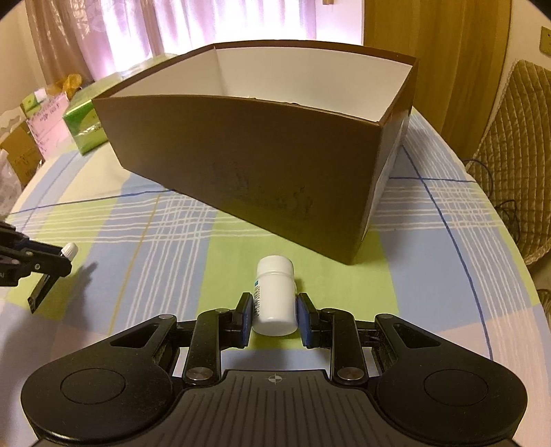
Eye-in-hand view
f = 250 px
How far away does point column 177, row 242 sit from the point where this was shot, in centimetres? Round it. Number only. 23
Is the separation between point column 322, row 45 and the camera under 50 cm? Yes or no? yes
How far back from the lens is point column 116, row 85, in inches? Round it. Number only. 10
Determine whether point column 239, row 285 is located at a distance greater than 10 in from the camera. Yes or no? no
